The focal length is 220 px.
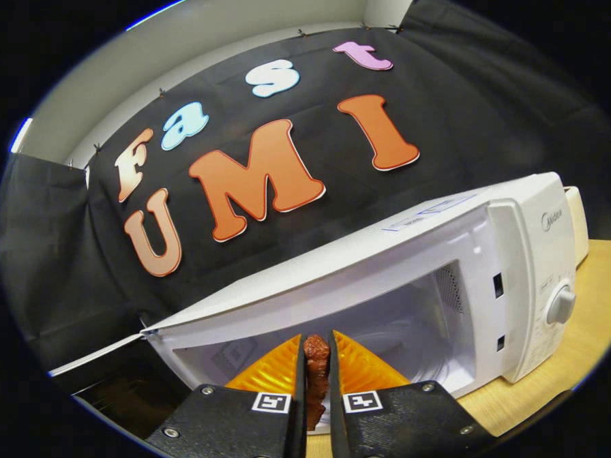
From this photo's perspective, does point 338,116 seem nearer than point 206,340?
No

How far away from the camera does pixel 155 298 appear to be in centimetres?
63.4

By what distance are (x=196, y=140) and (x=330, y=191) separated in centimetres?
48.6

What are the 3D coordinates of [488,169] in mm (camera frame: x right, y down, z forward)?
(573, -226, 481)

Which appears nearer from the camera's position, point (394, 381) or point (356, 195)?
point (394, 381)

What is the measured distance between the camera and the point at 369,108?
1.760 feet

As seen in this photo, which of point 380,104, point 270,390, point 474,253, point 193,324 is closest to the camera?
point 270,390

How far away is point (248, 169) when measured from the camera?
573 millimetres

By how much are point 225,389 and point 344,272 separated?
3.92 inches

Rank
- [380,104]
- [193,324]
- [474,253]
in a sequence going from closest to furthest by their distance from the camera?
[474,253] < [193,324] < [380,104]

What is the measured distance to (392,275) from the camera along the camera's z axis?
127 mm

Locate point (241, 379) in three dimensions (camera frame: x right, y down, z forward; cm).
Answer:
(-3.1, 7.9, 7.5)

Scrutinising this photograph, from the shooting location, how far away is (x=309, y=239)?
21.87 inches

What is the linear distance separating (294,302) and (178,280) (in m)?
0.651

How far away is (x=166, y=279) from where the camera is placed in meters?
0.625

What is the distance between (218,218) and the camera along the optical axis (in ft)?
1.920

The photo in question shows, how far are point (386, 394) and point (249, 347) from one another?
0.343 meters

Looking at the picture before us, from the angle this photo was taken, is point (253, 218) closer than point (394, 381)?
No

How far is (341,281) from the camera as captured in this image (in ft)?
0.430

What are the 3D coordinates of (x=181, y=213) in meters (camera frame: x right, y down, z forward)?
(-0.392, -0.059, 0.606)

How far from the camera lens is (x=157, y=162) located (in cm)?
61.9

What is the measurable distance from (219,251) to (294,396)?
579mm

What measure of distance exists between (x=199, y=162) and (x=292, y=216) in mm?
359
